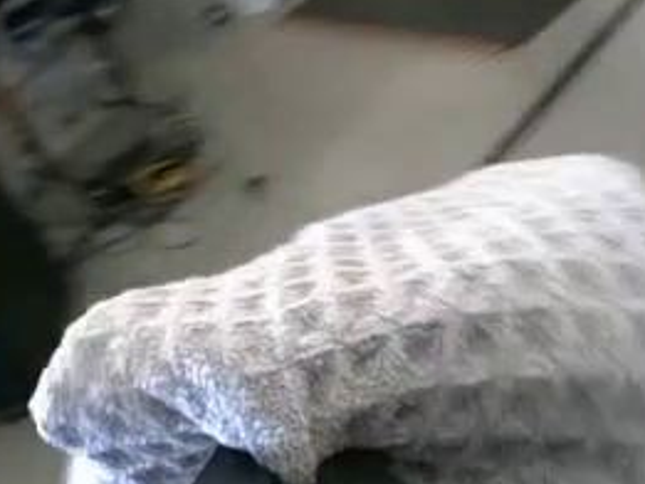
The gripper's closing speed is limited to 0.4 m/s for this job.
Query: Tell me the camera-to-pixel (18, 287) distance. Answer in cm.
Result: 244 cm
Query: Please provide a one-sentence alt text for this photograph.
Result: A pale, textured cloth fills the foreground above a blurred, cluttered floor.
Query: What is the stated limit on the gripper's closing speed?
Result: 0.4 m/s
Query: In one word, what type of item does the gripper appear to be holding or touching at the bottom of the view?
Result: Cloth
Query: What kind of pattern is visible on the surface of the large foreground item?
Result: A raised, waffle-like grid
